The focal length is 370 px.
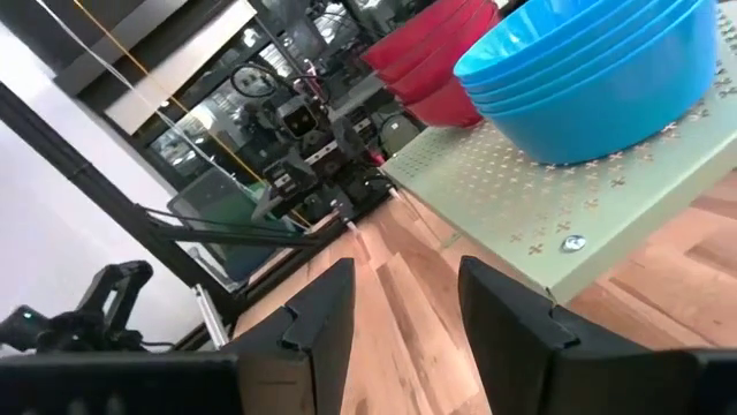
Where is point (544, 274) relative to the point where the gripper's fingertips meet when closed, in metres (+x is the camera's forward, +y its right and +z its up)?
(0.044, 0.058, -0.008)

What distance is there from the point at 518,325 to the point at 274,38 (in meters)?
3.835

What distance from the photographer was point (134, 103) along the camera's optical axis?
3323 millimetres

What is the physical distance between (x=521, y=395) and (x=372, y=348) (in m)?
0.369

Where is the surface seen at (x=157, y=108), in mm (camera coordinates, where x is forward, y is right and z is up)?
(3379, -2000, 921)

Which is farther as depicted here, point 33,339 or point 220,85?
point 220,85

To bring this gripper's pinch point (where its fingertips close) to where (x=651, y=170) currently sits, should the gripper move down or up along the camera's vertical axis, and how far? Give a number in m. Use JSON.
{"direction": "up", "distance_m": 0.036}

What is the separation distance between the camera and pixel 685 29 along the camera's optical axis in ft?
0.489

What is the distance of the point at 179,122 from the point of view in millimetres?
3457

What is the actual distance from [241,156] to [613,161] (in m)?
3.628

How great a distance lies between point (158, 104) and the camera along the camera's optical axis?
3.374 m

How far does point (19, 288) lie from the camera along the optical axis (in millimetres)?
2365

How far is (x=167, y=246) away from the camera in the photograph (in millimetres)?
708

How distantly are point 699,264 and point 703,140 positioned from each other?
0.154 meters

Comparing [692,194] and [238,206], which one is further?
[238,206]

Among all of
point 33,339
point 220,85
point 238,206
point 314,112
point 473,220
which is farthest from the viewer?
point 220,85

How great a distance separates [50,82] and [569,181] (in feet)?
13.093

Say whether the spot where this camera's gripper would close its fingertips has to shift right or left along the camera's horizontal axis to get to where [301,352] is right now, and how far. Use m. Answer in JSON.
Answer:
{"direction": "left", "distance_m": 0.022}

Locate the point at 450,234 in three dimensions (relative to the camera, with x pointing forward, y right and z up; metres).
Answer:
(0.499, 0.100, -0.033)

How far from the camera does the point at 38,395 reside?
0.116 ft

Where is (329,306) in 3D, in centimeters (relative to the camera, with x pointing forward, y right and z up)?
(7.3, -0.9, -1.9)

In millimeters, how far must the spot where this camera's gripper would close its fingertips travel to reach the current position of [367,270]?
470

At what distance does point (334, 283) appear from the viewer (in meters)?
0.085

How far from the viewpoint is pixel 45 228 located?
2533 mm

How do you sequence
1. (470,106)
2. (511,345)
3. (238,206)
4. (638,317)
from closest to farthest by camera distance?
(511,345), (638,317), (470,106), (238,206)

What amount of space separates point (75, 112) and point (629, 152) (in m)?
3.910

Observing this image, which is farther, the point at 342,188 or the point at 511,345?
the point at 342,188
